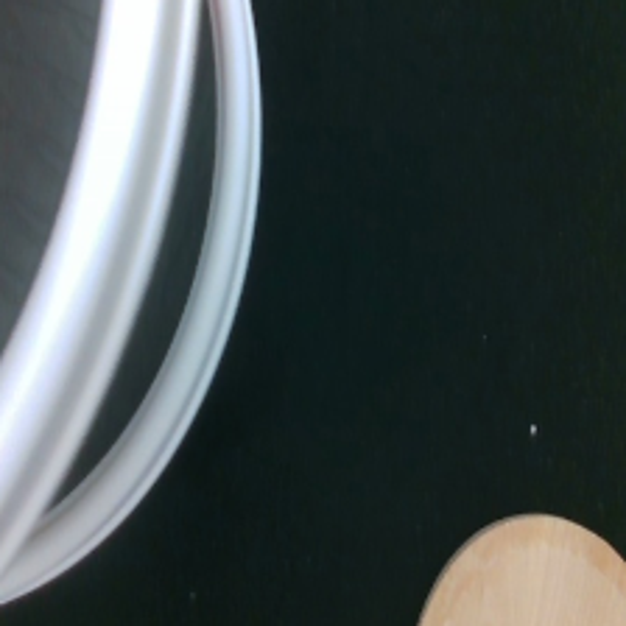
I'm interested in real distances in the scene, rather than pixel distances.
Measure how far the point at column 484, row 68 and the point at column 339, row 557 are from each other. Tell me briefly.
Close to 16.5 centimeters.

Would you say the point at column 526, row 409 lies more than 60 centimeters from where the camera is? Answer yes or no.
no

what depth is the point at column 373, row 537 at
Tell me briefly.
31.1 centimeters from the camera.

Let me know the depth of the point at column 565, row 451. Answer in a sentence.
The point at column 565, row 451 sits about 31.3 centimeters away.

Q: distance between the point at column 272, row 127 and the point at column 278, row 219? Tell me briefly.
Roughly 2.9 centimeters.

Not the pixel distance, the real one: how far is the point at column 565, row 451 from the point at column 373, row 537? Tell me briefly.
Roughly 9.1 centimeters.

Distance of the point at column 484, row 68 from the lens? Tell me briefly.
Depth: 32.1 centimeters.

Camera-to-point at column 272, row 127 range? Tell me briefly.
Approximately 31.9 centimeters.

